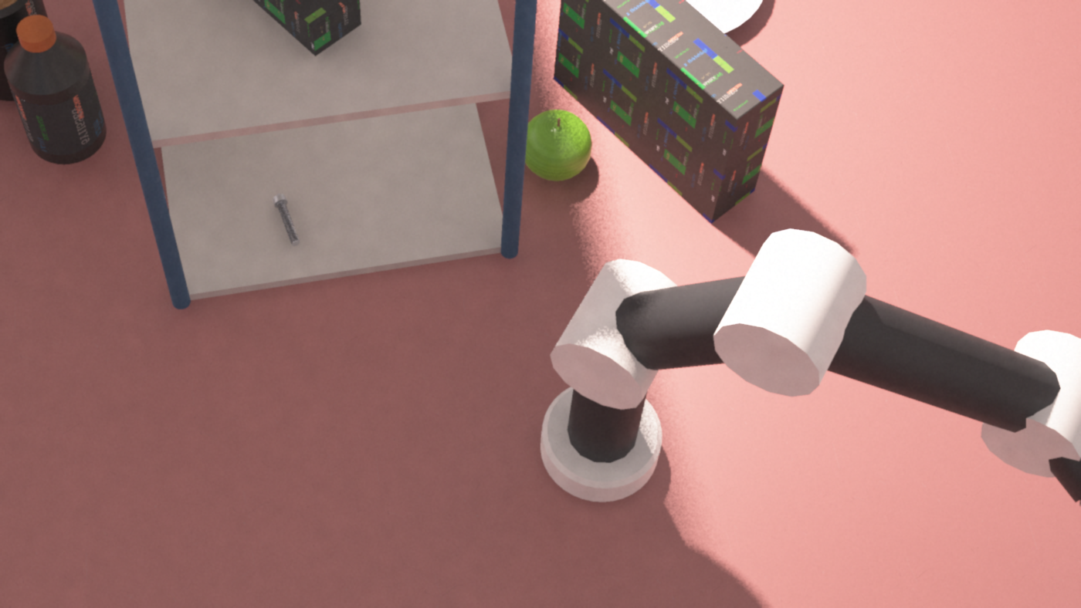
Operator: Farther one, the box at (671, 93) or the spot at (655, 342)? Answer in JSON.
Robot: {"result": "box at (671, 93)"}
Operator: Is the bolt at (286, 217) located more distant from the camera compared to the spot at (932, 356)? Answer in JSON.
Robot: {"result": true}
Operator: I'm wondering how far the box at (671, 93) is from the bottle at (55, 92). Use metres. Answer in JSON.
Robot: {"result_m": 0.53}
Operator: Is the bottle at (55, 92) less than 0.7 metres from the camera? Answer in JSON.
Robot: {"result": false}
